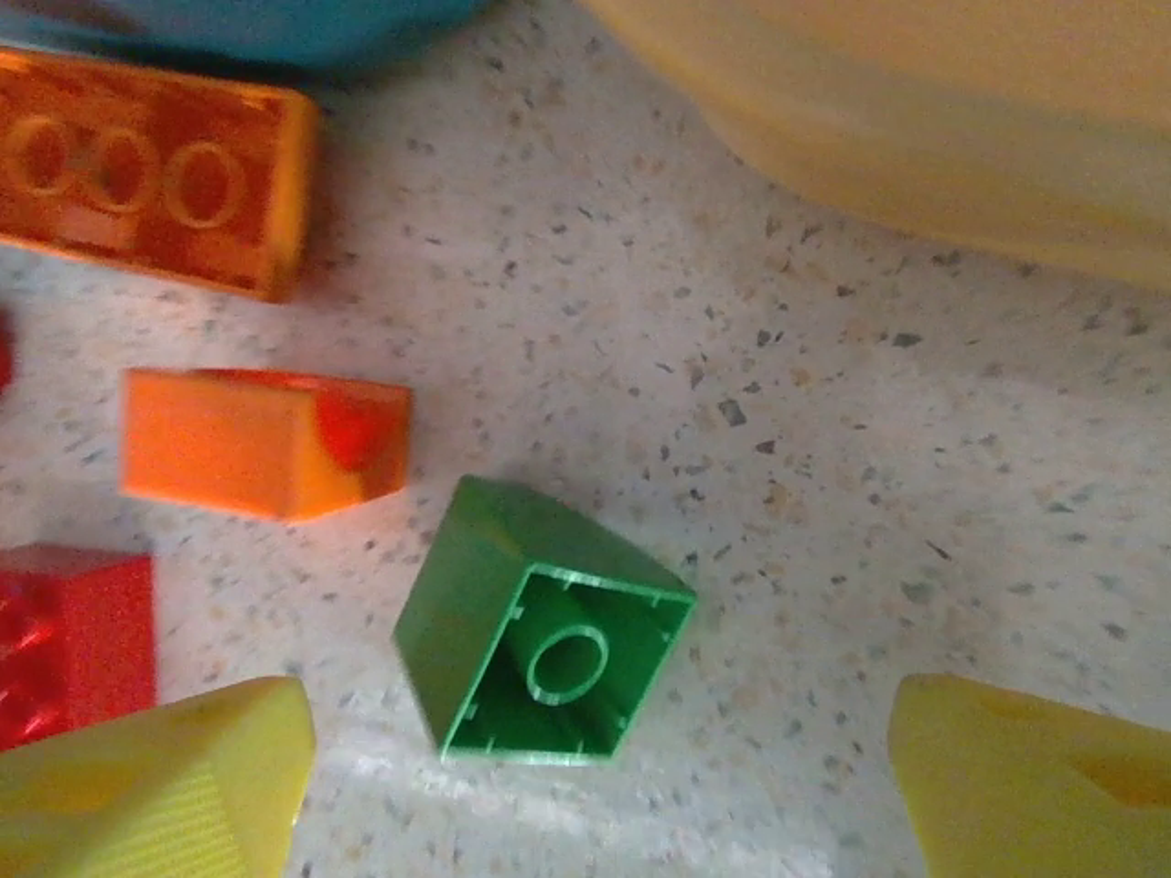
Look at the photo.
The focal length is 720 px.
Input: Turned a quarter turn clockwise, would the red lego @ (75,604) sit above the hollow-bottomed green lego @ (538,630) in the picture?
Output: yes
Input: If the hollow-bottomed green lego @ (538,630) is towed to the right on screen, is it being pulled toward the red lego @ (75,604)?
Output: no
